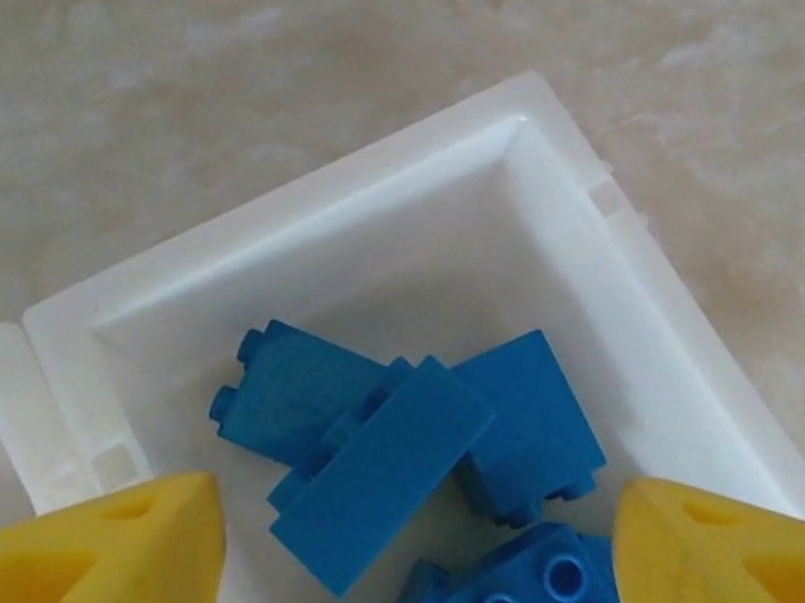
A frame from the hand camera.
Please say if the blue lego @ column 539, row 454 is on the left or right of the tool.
right
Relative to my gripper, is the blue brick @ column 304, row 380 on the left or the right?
left
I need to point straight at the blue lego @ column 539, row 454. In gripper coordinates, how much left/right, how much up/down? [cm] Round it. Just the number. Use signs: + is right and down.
(3, 5)
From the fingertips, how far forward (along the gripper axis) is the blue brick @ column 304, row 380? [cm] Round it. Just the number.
8
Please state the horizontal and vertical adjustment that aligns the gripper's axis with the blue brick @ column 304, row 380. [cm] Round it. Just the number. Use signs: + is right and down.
(-3, 4)
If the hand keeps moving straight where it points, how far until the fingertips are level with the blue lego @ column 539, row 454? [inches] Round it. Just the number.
3
